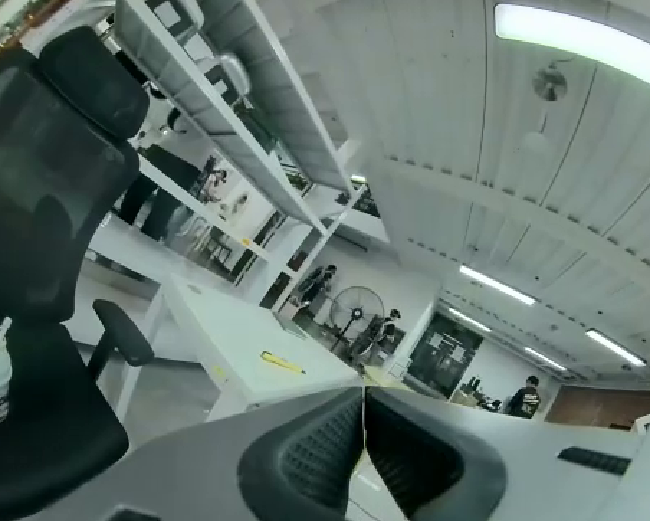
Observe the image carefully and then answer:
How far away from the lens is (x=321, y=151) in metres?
1.630

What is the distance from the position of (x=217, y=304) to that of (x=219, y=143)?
1214 millimetres

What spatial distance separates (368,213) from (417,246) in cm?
163.0

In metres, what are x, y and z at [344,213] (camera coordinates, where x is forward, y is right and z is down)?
(1.885, 0.162, -0.408)

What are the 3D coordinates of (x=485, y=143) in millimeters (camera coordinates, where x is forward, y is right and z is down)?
(1607, 1445, -1161)

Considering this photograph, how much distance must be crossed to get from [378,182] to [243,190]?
333.1cm

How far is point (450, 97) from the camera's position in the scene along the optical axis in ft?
4.899

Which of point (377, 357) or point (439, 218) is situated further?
point (377, 357)

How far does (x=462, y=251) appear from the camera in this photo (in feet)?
10.937

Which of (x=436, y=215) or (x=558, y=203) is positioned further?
(x=436, y=215)

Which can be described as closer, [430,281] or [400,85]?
[400,85]

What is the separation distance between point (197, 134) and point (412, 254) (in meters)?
4.523

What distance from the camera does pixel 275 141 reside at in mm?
1410

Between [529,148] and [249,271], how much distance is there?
258.4cm

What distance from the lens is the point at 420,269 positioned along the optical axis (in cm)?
513.7

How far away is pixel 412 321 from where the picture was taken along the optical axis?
4756 millimetres

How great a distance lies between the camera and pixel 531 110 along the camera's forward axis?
1.054m

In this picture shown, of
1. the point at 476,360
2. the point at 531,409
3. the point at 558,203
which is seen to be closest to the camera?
the point at 558,203

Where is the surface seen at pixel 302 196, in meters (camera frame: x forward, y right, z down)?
(2.257, -0.237, -0.661)

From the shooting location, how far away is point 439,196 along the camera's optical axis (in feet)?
8.764

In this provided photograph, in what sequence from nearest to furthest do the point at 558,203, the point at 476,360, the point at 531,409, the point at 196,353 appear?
1. the point at 196,353
2. the point at 558,203
3. the point at 531,409
4. the point at 476,360

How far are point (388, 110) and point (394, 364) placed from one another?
4966mm

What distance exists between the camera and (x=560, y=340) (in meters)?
2.982
